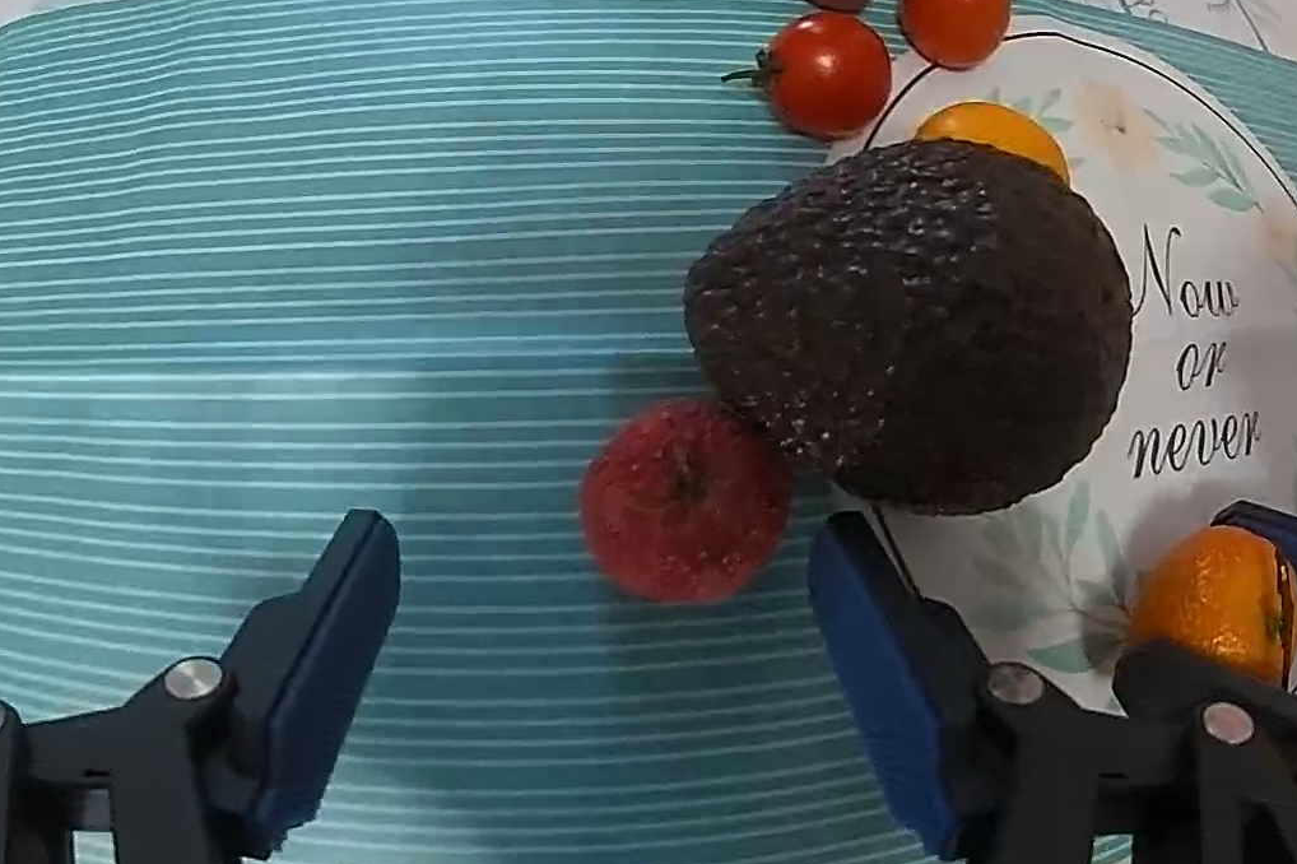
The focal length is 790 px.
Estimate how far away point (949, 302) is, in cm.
9.7
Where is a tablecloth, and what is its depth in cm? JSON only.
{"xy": [91, 279], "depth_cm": 14.9}
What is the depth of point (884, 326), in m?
0.099
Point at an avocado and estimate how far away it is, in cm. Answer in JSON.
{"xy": [912, 321], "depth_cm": 9.8}
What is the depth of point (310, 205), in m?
0.157
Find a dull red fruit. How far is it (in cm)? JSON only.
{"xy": [683, 500], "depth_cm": 11.2}
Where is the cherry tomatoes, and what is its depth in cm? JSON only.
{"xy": [830, 69], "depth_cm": 15.0}
